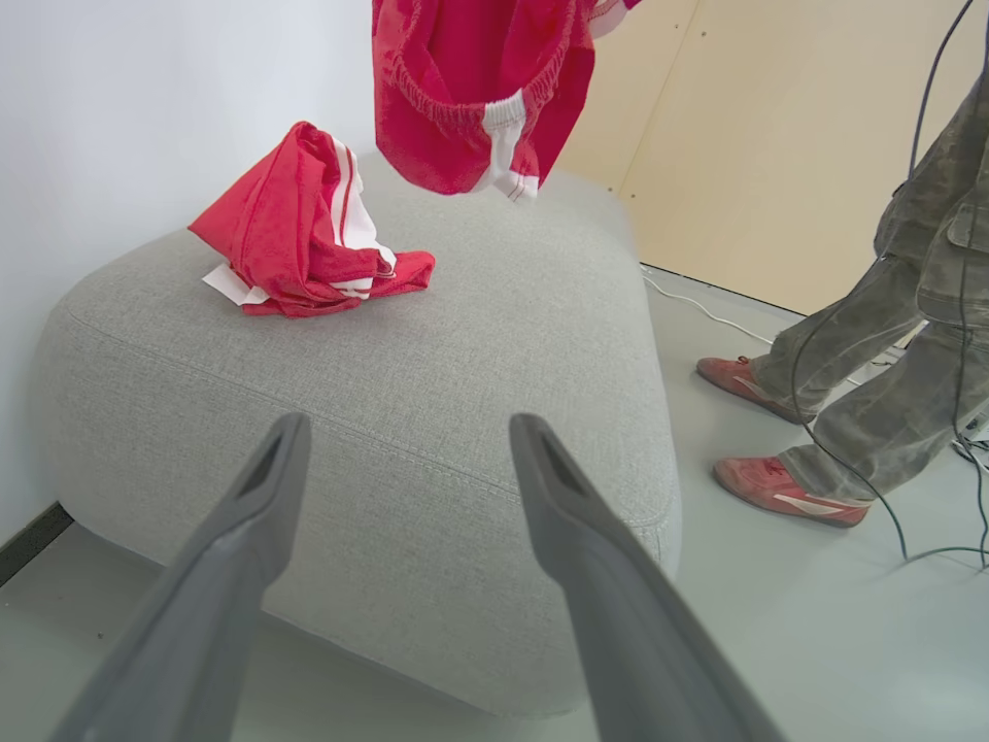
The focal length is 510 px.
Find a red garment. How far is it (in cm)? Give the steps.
Position in the image: (291, 228)
Endpoints: (241, 177), (360, 302)
Apparent size = sqrt((360 - 241)**2 + (302 - 177)**2) = 173 px
True size ~ 12.6 cm
Depth = focal length * true size / apparent size = 510 * 12.6 / 173 = 37.1 cm
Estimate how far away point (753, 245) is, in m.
1.666
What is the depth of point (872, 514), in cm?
91.9
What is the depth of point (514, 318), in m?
0.455
